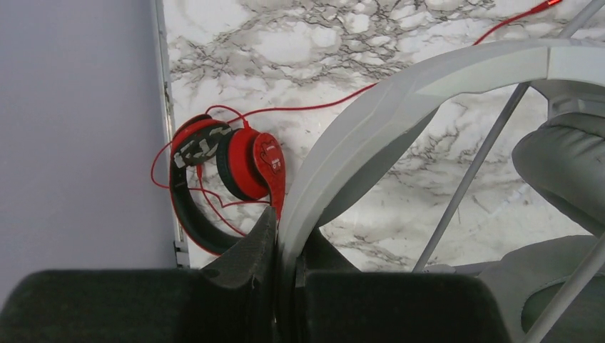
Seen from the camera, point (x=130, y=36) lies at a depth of 0.471 m.
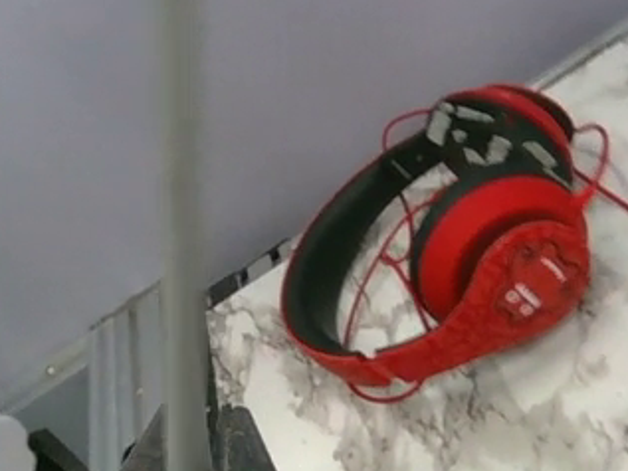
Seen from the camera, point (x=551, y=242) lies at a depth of 0.406 m.
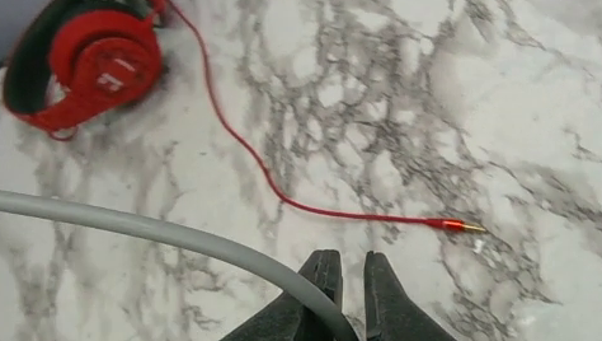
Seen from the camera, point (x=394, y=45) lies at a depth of 0.428 m.
